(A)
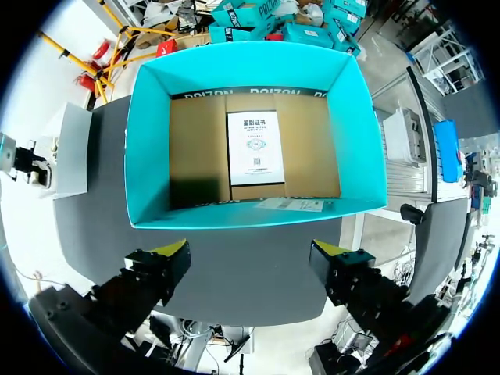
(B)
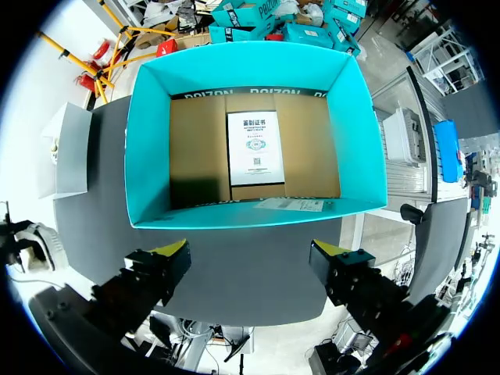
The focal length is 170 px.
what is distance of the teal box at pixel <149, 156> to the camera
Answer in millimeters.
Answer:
253
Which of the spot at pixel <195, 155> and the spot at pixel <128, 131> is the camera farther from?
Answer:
spot at pixel <195, 155>
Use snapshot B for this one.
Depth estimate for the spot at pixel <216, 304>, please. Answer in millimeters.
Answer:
352
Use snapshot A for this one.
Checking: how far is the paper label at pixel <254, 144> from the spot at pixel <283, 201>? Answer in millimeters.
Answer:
138
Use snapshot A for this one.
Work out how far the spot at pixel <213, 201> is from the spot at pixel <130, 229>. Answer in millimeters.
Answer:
259
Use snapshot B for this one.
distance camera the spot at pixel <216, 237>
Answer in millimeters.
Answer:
349
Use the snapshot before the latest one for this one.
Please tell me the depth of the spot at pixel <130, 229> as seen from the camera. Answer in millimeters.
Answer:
345
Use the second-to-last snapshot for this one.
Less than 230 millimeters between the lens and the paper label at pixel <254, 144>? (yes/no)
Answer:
No.
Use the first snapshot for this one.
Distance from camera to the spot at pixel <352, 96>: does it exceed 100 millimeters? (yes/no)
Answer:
Yes.
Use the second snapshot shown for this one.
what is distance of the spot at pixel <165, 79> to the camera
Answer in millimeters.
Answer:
251
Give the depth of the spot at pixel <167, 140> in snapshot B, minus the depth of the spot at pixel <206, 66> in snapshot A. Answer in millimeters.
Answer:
87
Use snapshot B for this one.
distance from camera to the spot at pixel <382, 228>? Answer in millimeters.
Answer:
1124
